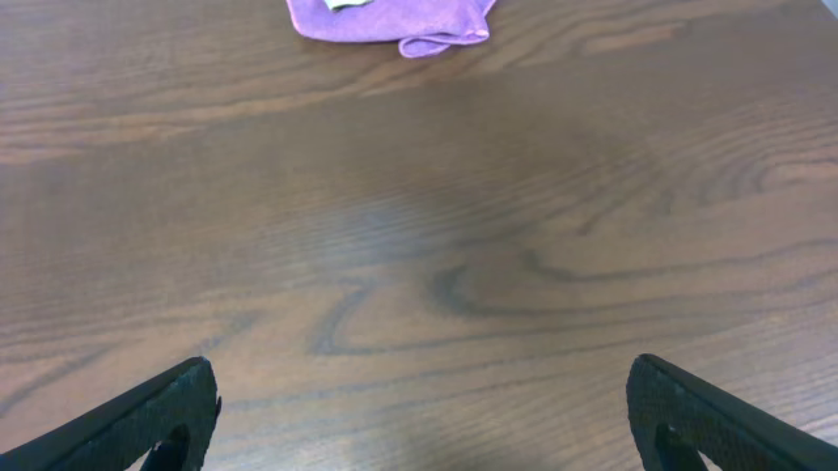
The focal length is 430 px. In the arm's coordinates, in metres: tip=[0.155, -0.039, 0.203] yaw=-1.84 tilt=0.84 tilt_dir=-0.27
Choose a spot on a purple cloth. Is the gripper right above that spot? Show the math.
Purple cloth: at (428, 25)
Going straight down, the gripper lands at: (415, 407)
Offset right in the image ≈ 0.008 m
Offset up in the image ≈ 0.317 m
Image right, in the arm's axes = (cos(yaw), sin(yaw)) = (cos(-1.84), sin(-1.84)) = (-0.266, -0.964)
Image up, in the arm's axes = (-sin(yaw), cos(yaw)) = (0.964, -0.266)
Move = offset right × image right + offset up × image up = 0.008 × (-0.266, -0.964) + 0.317 × (0.964, -0.266) = (0.303, -0.092) m
Goal = tip + move = (0.155, -0.039) + (0.303, -0.092) = (0.458, -0.131) m
Length of the move = √(0.303² + (-0.092)²) = 0.317 m
Lined up (within 0.02 m)? 0.317 ≥ 0.02, so no
